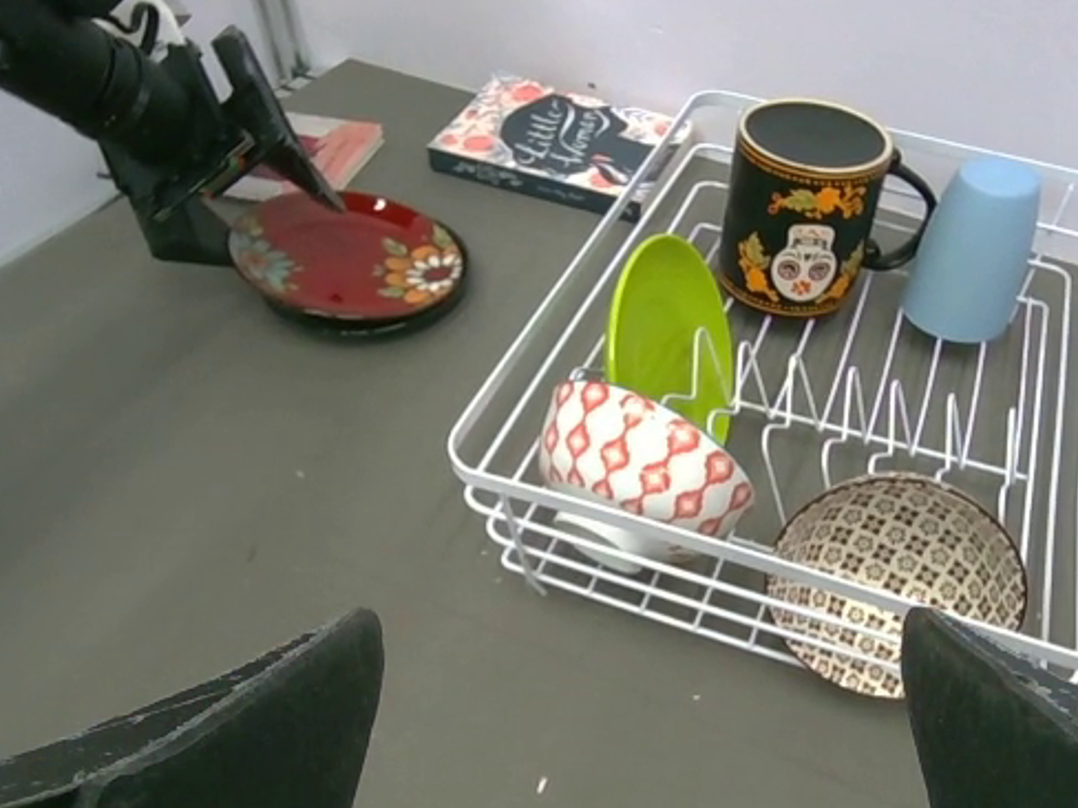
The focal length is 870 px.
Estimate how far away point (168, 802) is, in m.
0.083
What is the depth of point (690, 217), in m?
0.729
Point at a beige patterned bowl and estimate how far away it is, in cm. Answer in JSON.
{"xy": [895, 533], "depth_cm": 38.3}
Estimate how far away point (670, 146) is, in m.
0.754
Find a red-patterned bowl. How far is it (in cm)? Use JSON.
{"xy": [615, 447], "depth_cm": 39.2}
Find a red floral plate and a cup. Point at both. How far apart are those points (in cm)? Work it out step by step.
Red floral plate: pixel (370, 268), depth ≈ 63.4 cm
Cup: pixel (811, 160), depth ≈ 54.2 cm
Difference across the image ≈ 31.2 cm
Depth difference = 63.4 − 54.2 = 9.2 cm
Distance = √(difference across the image² + depth difference²) = √(31.2² + 9.2²) = 32.5 cm
